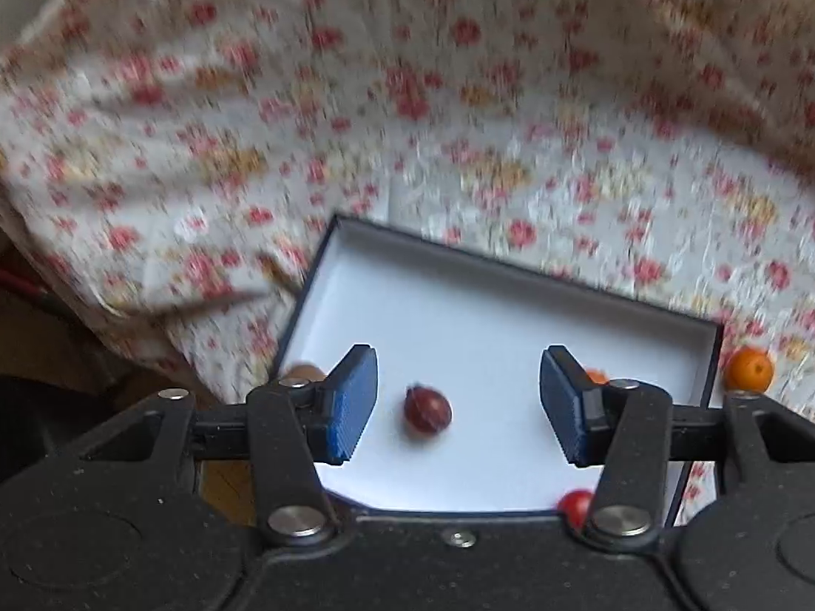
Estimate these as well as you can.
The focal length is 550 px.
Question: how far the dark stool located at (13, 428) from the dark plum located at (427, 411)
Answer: 64.7 centimeters or so.

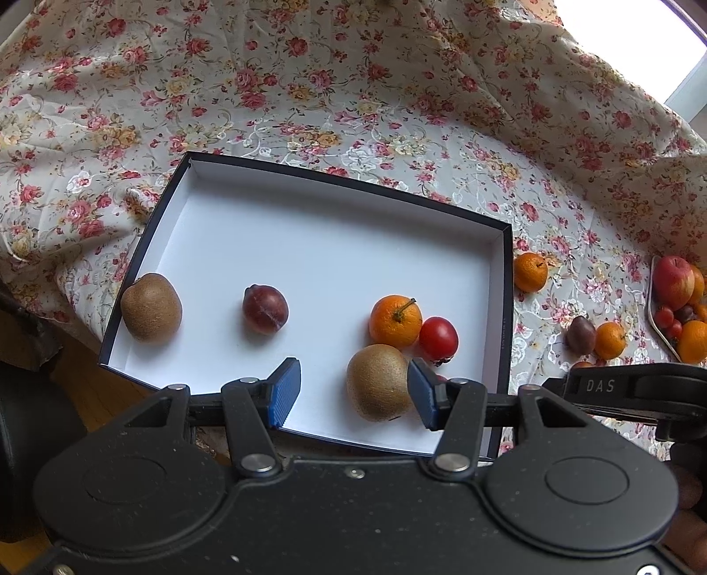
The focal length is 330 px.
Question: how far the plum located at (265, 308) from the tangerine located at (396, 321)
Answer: 10.0 centimeters or so.

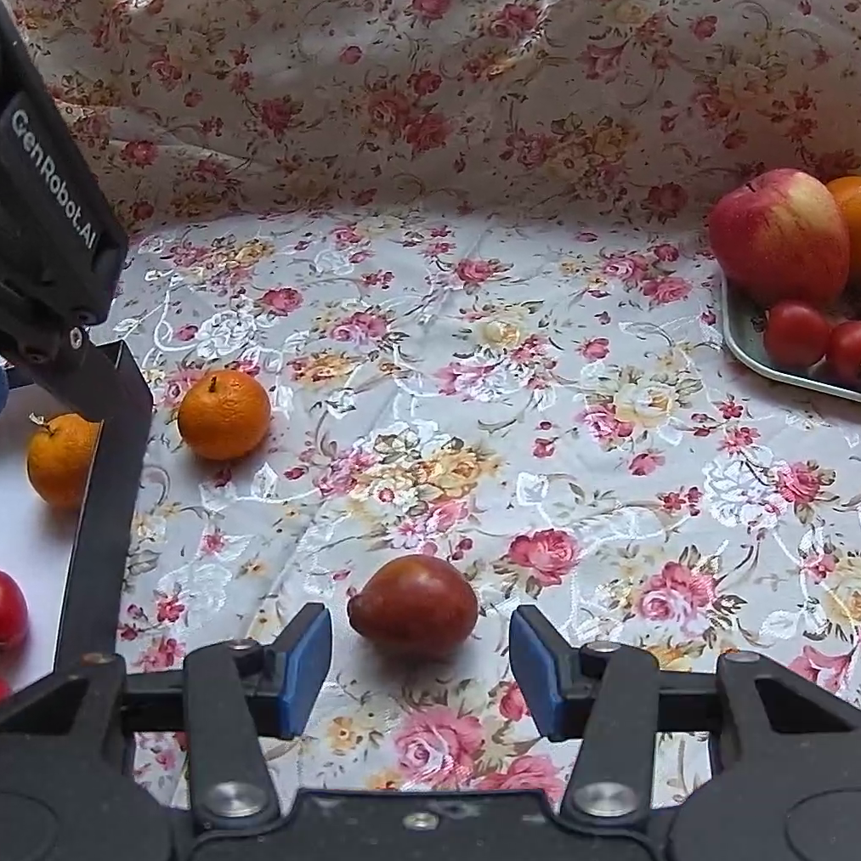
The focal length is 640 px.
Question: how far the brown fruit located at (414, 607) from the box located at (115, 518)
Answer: 13.2 centimeters or so.

